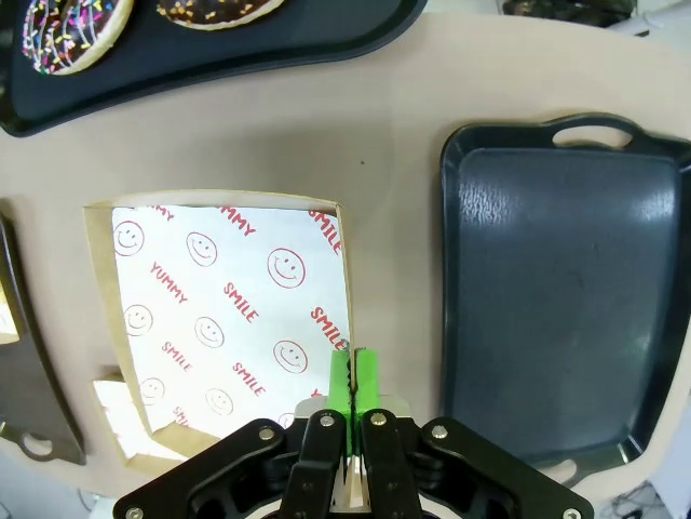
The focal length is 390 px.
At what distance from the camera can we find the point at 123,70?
0.299 m

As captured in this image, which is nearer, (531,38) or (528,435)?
(531,38)

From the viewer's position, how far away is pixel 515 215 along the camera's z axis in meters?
0.316

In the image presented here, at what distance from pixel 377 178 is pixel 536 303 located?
186 mm

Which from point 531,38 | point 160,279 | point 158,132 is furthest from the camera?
point 158,132

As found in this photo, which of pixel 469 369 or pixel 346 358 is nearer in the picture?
pixel 346 358

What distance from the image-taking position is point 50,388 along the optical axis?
1.323ft

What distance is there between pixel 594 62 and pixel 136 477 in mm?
751

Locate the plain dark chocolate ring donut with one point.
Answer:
[215,10]

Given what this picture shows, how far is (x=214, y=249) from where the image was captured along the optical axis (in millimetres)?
158

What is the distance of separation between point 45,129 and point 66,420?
382 mm

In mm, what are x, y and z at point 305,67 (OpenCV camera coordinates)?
(-35, -166, 295)

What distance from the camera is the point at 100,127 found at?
317mm

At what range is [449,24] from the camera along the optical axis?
27.5cm

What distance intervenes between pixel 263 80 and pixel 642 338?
1.520ft

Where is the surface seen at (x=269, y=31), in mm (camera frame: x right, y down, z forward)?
(-65, -198, 284)

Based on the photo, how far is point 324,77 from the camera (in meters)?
0.297

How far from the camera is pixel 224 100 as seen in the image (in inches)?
12.06
